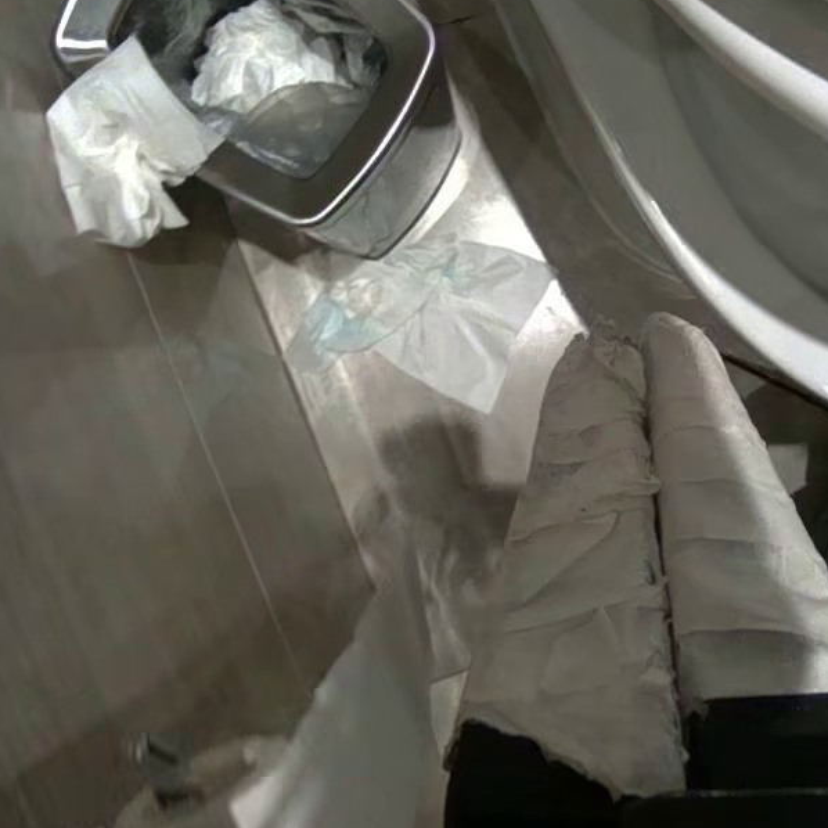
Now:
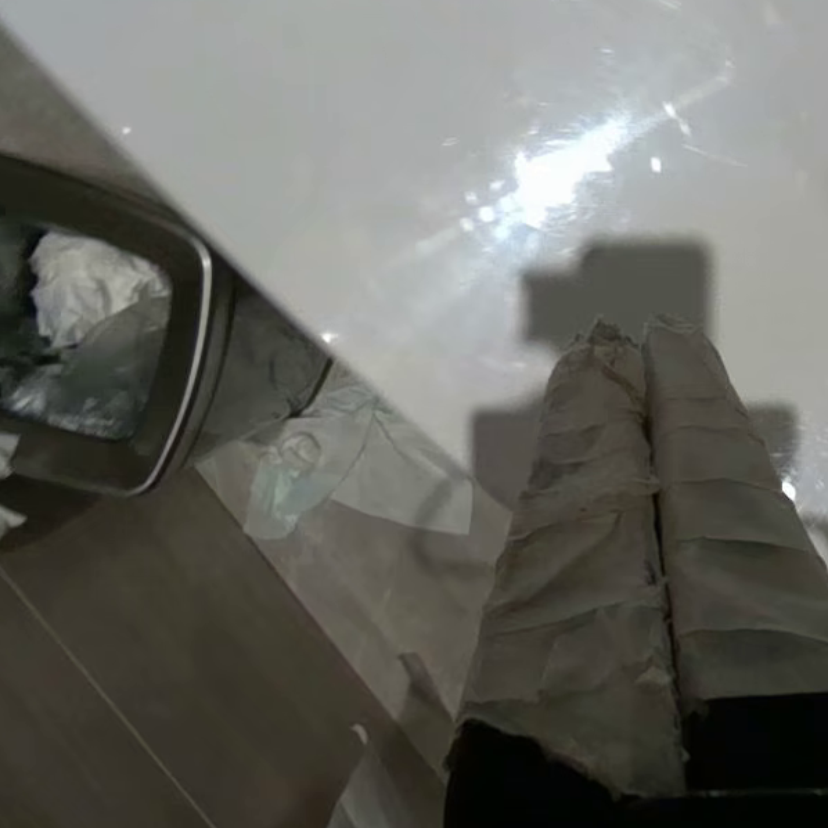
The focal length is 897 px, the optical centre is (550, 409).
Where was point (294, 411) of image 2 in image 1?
[374, 253]
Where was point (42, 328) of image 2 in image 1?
[203, 90]
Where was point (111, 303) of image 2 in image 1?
[279, 87]
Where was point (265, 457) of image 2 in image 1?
[328, 291]
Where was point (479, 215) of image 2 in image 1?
hidden
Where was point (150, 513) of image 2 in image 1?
[223, 299]
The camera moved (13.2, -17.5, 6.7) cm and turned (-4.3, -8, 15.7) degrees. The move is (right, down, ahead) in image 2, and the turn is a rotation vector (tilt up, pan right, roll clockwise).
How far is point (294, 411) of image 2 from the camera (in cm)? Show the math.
In image 1: (374, 253)
Lens distortion: small
Corrected for the turn = (374, 253) rotated by (4.3, 8, -15.7) degrees = (454, 224)
Shift in y = 224 - 411 = -187 px
Pixels from centre = 224 - 409 = -185 px
Depth = (focal length * move down - pixels from centre * move ahead) / shift = (897 * (-17.5) - (-185) * 6.7) / (-187) = (-15697.5 - (-1239.5)) / (-187) = -14458 / (-187) = 77.3 cm
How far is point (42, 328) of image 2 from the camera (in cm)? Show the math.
In image 1: (203, 90)
Lens distortion: small
Corrected for the turn = (203, 90) rotated by (4.3, 8, -15.7) degrees = (253, 119)
Shift in x = 253 - 42 = 211 px
Pixels from centre = 253 - 550 = -297 px
Depth = (focal length * move right - pixels from centre * move ahead) / shift = (897 * 13.2 - (-297) * 6.7) / 211 = (11840.4 - (-1989.9)) / 211 = 13830.3 / 211 = 65.5 cm
